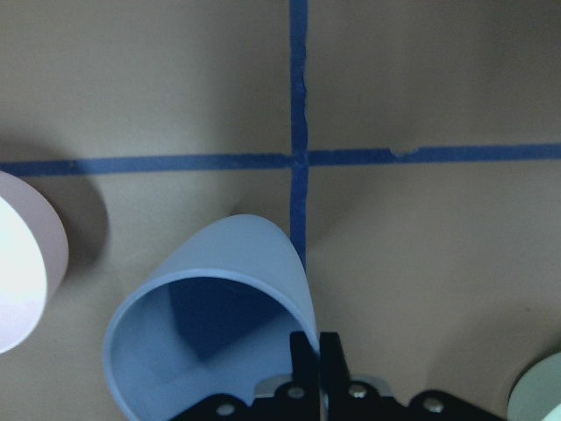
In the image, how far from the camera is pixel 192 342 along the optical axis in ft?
0.63

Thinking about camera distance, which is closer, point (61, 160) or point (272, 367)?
point (272, 367)

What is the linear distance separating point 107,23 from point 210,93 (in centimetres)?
6.4

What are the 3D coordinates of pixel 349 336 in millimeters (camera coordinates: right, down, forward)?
(45, 84, 275)

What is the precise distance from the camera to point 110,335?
140mm

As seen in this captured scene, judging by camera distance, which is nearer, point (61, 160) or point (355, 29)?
point (355, 29)

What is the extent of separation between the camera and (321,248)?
255 mm

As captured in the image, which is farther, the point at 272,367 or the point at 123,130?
the point at 123,130

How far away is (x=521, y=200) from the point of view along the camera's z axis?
0.24m

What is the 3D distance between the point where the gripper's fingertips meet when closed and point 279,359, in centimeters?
3.5

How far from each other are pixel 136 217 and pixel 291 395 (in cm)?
17.3

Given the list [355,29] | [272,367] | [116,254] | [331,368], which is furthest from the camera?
[116,254]

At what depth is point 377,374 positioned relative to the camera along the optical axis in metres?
0.28

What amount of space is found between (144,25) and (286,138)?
0.314 ft

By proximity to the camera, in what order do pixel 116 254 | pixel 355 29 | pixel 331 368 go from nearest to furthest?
1. pixel 331 368
2. pixel 355 29
3. pixel 116 254

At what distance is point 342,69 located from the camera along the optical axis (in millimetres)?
220

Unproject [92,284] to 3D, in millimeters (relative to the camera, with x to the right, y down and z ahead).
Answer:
(-124, 47, 266)

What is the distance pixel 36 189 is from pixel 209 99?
0.12 metres

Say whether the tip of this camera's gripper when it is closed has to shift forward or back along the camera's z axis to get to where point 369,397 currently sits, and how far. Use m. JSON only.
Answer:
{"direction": "back", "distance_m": 0.050}

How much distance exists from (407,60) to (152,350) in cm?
19.0

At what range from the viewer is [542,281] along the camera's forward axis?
0.851ft

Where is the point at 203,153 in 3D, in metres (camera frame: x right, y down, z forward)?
(-0.046, -0.034, 0.236)

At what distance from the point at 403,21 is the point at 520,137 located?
0.09 meters

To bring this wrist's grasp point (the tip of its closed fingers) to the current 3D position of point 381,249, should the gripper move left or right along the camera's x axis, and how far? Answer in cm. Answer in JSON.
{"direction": "right", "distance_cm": 4.9}

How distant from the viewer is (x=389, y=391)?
12.2 centimetres

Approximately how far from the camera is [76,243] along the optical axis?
0.840ft

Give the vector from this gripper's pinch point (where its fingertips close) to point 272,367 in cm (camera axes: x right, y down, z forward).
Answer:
(-1.7, 1.5, 2.8)
